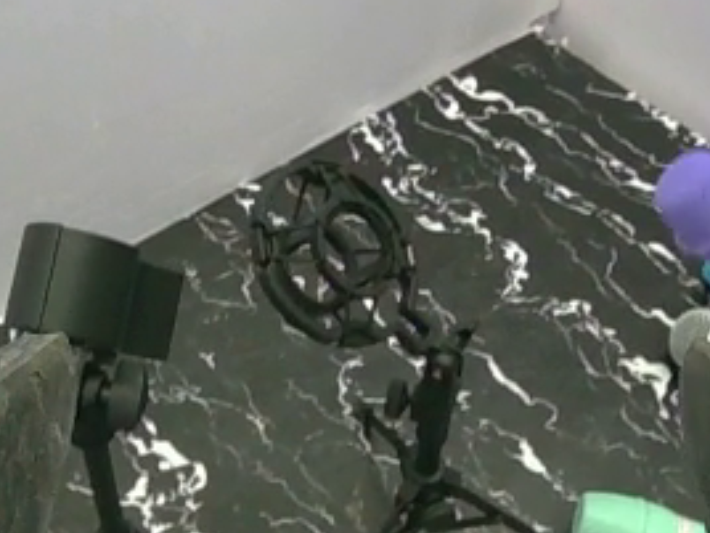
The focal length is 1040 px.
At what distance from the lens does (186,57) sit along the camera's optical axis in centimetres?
77.7

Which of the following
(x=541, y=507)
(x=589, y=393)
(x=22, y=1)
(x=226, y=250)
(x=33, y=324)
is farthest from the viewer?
(x=226, y=250)

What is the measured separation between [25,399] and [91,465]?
0.349 metres

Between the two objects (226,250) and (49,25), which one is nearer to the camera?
(49,25)

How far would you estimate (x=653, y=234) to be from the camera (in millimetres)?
881

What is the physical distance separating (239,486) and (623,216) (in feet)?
1.346

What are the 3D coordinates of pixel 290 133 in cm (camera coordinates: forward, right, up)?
(91.2, -5.6, 11.7)

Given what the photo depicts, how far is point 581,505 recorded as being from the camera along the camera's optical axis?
2.204ft

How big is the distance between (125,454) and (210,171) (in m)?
0.259

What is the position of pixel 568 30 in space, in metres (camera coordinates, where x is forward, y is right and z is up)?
(1.086, 0.226, 0.250)

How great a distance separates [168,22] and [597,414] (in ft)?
1.383

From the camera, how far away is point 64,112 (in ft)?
2.399

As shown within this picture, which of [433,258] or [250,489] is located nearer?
[250,489]

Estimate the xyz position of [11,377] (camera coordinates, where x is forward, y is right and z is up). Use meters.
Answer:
(0.130, -0.042, -0.014)

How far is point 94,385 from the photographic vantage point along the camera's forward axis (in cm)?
42.4

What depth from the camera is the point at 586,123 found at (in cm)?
97.7

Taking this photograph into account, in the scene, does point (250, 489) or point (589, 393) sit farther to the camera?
point (589, 393)

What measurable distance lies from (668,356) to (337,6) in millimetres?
388

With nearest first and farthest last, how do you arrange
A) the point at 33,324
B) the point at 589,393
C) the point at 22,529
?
1. the point at 22,529
2. the point at 33,324
3. the point at 589,393

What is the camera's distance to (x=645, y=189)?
92.0cm

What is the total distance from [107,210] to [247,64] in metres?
0.159

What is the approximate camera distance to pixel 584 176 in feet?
3.043

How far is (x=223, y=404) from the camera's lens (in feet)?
2.466
